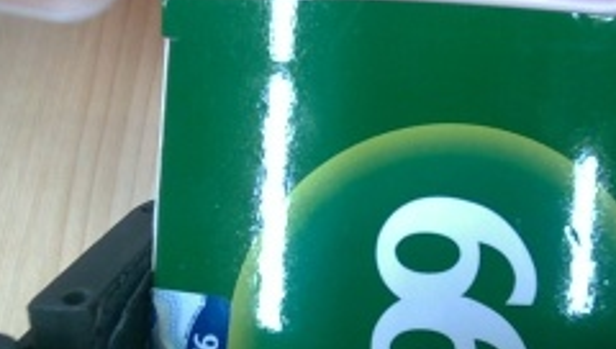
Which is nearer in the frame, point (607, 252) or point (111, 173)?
point (607, 252)

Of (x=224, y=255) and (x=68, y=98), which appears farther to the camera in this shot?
(x=68, y=98)

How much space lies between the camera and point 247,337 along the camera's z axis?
0.242 ft

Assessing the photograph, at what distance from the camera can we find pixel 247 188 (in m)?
0.075

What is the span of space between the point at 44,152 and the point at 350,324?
24.8 cm

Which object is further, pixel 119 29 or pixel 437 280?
pixel 119 29

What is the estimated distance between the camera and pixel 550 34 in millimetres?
71

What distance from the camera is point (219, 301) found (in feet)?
0.245

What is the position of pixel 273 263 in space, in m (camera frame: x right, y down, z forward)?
(-0.004, 0.012, 0.074)

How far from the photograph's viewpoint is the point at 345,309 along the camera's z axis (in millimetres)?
72

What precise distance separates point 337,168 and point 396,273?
0.052ft

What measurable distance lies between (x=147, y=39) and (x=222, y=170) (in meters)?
0.227

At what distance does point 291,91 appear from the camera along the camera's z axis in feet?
0.246

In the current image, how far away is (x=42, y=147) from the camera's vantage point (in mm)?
281

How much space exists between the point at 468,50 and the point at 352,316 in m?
0.038

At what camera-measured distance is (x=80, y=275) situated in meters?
0.073

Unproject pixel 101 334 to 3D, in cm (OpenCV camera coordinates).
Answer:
(-2.4, 1.9, 6.7)

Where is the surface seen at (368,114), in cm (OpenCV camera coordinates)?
(0.8, -0.8, 7.3)

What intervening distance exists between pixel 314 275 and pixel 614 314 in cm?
3.9

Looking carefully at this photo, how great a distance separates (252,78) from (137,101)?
0.217m

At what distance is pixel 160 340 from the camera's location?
76 mm
